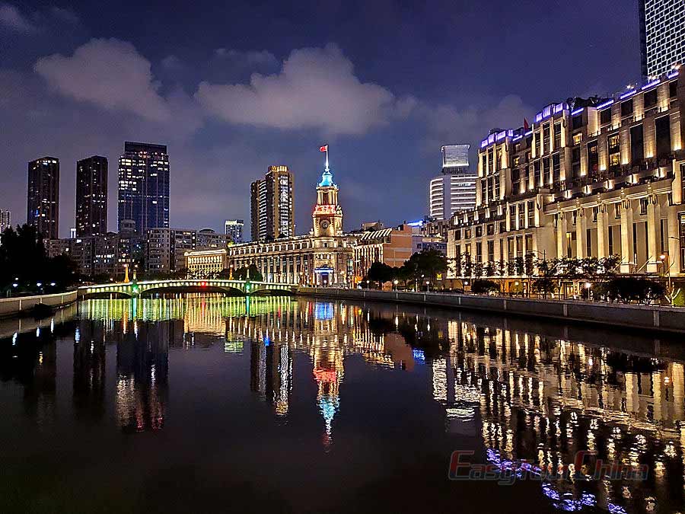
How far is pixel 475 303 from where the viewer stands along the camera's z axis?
183 feet

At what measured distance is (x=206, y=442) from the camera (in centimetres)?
1230

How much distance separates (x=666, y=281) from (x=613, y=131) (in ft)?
97.1

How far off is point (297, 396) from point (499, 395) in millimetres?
6104

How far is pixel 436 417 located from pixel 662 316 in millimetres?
21420

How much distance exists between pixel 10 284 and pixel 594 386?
58.5 meters

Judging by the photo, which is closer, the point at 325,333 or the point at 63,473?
the point at 63,473

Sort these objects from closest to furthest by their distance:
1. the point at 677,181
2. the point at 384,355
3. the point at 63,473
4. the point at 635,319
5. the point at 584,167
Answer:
the point at 63,473
the point at 384,355
the point at 635,319
the point at 677,181
the point at 584,167

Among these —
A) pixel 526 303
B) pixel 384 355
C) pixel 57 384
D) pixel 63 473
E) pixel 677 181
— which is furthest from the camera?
pixel 677 181

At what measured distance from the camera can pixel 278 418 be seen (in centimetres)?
1433

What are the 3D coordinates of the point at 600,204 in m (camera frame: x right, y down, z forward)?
(32.31, -6.59, 69.12)

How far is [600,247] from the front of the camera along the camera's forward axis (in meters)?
68.4

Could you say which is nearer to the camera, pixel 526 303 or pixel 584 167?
pixel 526 303

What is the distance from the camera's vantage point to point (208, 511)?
870cm

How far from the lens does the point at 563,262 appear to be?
216 ft

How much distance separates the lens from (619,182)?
6700cm

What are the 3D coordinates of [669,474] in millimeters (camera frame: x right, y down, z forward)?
(5802, 3850, 9781)

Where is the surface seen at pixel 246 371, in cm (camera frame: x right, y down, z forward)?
(-375, 451, 2161)

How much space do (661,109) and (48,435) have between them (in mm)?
72079

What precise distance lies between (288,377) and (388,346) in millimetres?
10194

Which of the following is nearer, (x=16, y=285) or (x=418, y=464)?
(x=418, y=464)

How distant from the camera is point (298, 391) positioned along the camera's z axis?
17.8 meters

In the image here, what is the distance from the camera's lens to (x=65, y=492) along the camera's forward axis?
9.47 metres
